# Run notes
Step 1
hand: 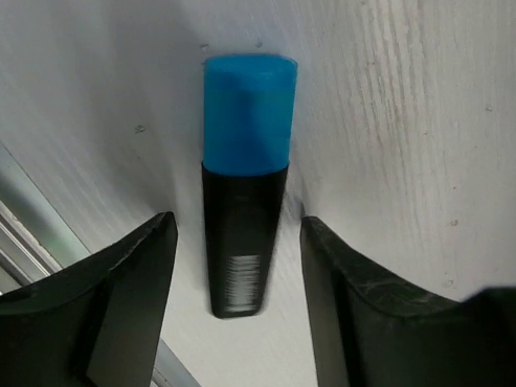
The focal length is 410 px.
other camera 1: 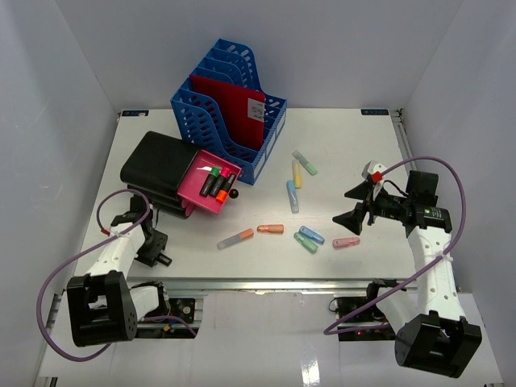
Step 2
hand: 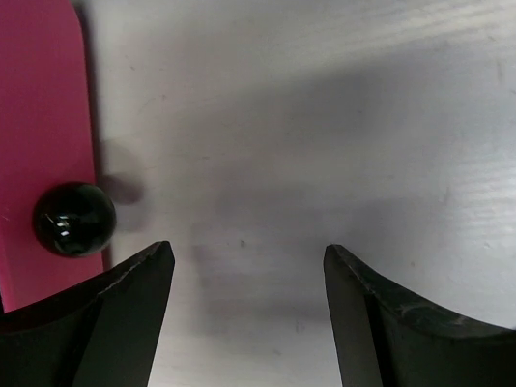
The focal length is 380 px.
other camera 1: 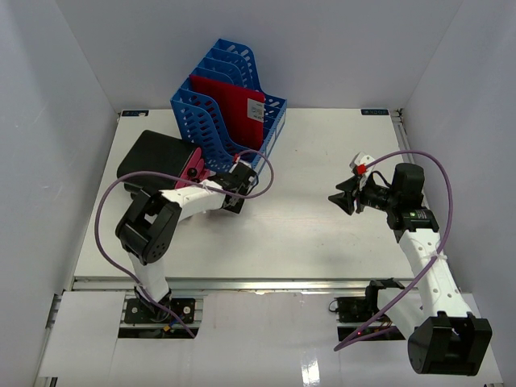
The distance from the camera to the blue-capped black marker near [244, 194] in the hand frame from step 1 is 12.9 centimetres.
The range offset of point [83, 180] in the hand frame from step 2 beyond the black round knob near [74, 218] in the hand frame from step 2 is 2.5 centimetres.
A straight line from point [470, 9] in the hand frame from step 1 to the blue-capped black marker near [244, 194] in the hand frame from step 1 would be 8.3 centimetres long.
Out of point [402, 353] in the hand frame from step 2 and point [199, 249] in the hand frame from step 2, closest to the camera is point [402, 353] in the hand frame from step 2.
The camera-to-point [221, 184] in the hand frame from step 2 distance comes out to 16.1 centimetres.
